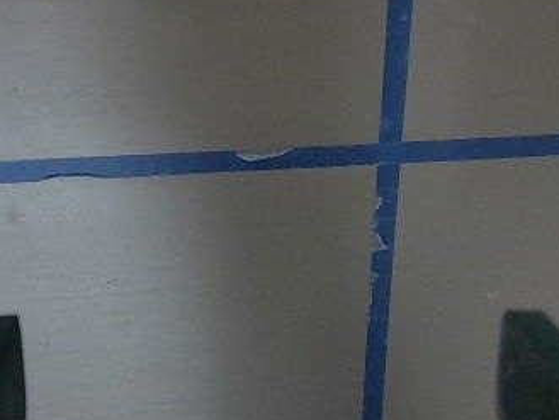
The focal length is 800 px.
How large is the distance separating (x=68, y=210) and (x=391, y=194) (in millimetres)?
138

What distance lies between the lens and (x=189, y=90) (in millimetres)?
314

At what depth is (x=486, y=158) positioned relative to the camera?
34.7 cm

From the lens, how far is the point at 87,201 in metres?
0.33

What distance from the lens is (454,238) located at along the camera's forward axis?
1.189ft

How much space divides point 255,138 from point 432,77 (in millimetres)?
76

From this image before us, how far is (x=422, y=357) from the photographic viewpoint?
1.276 feet

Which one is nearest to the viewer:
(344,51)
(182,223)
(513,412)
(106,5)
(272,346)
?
(513,412)

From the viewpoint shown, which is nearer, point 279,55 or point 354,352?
point 279,55

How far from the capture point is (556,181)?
35.6 cm

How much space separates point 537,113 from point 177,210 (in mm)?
156

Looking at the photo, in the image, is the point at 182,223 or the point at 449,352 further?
the point at 449,352

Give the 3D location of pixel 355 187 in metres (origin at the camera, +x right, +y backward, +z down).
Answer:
(0.032, -0.344, -0.010)

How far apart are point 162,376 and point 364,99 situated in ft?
0.52

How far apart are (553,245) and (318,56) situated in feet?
0.46

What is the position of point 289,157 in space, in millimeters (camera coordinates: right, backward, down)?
(4, -333, -22)

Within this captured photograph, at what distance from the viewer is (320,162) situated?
33.7cm

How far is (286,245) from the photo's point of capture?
35.2 cm

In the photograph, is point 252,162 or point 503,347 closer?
point 503,347

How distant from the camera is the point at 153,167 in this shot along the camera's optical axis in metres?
0.33

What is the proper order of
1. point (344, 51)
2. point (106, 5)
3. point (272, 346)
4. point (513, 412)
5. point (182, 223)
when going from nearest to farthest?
point (513, 412), point (106, 5), point (344, 51), point (182, 223), point (272, 346)

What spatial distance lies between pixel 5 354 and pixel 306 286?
0.787 feet

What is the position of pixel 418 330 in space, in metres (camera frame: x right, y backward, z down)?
(0.064, -0.382, 0.055)
